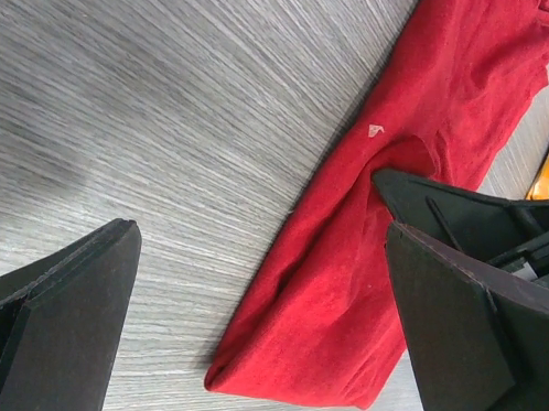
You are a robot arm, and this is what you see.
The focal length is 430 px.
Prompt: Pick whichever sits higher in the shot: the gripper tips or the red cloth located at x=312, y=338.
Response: The gripper tips

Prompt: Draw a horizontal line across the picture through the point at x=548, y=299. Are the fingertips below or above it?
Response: Above

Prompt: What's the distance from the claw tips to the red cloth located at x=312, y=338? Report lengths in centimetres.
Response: About 16 cm

